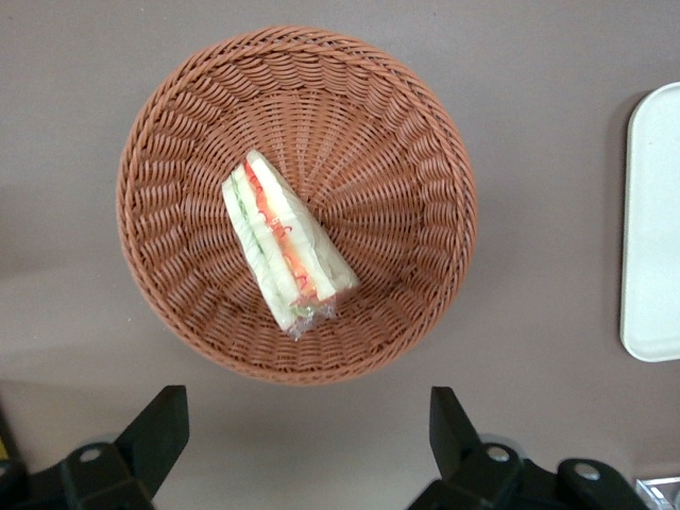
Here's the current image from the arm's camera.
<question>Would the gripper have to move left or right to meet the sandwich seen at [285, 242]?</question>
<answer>left</answer>
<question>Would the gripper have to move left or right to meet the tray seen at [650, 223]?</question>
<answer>right</answer>
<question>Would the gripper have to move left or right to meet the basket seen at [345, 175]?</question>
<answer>right</answer>
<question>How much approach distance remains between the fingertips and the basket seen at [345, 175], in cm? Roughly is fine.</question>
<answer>about 22 centimetres</answer>
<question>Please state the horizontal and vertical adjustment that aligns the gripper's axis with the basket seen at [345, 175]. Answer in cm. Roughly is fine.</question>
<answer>2 centimetres right, 9 centimetres up</answer>
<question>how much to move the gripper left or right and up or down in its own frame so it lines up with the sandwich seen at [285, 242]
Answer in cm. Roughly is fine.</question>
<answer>3 centimetres left, 4 centimetres up</answer>
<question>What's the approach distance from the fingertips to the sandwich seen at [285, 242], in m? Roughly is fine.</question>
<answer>about 0.14 metres</answer>
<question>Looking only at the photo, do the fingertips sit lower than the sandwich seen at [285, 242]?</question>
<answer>yes</answer>
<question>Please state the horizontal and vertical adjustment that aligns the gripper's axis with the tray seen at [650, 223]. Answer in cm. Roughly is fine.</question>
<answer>30 centimetres right, 5 centimetres up</answer>
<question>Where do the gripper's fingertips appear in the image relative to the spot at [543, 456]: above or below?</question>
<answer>above</answer>
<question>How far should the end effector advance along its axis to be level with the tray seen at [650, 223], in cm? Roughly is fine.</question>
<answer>about 23 centimetres</answer>
